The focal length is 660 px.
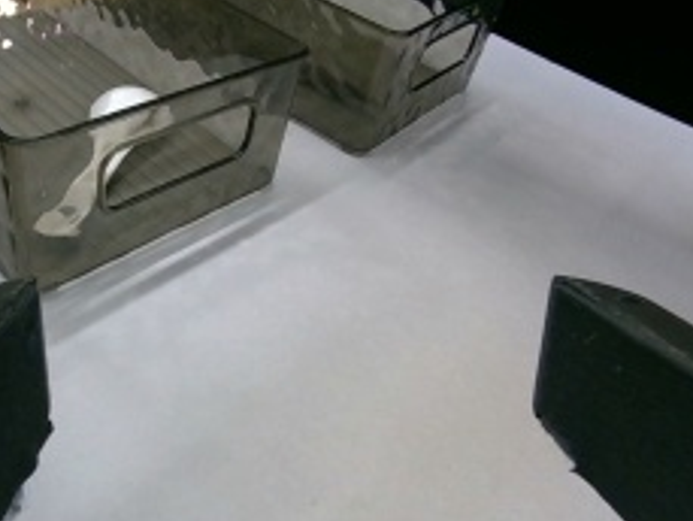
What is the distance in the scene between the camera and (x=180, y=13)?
34.3 cm

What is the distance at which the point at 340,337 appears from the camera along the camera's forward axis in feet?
0.93

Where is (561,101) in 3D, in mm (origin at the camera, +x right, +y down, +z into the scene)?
(158, -119, 524)

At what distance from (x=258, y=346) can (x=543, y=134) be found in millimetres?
291

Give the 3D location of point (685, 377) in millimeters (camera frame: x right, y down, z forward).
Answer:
(36, 13, 78)

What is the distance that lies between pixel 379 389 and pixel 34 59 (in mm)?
288

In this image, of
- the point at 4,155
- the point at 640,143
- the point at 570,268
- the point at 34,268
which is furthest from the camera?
the point at 640,143

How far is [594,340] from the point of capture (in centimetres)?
9.1

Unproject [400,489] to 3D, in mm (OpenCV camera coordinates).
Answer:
(18, 81, 239)

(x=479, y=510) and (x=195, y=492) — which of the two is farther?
(x=479, y=510)

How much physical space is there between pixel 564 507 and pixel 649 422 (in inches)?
7.49

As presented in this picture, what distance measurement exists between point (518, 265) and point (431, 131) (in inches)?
4.75

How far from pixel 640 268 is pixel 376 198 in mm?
147

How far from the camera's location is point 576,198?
42.2 cm

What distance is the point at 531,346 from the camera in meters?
0.31

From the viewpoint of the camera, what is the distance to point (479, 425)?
0.888ft

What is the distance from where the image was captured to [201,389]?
244 mm

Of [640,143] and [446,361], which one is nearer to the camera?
[446,361]

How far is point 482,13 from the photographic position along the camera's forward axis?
0.43 m

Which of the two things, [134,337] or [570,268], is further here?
[570,268]

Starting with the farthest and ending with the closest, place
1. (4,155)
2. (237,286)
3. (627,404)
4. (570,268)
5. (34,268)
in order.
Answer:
(570,268), (237,286), (34,268), (4,155), (627,404)

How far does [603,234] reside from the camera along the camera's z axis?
39.9 centimetres
